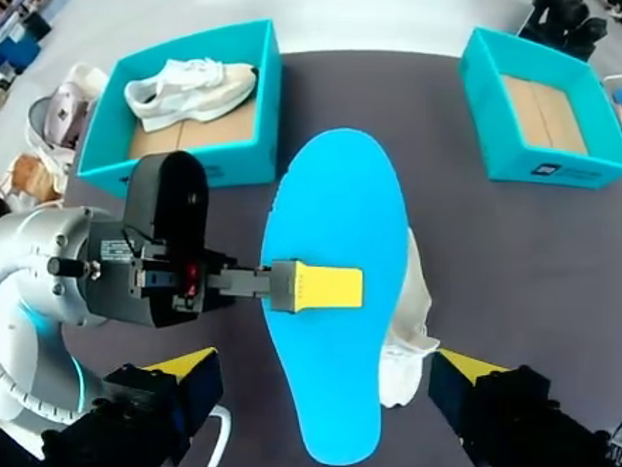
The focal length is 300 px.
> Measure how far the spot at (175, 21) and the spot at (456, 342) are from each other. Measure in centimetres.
145 cm.
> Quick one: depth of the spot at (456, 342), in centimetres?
45 cm.
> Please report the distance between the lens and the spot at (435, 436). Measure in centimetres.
41 cm.
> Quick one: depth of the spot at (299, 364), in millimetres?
171 mm.
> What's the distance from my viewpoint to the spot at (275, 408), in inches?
18 in.
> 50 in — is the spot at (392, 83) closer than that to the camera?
Yes.
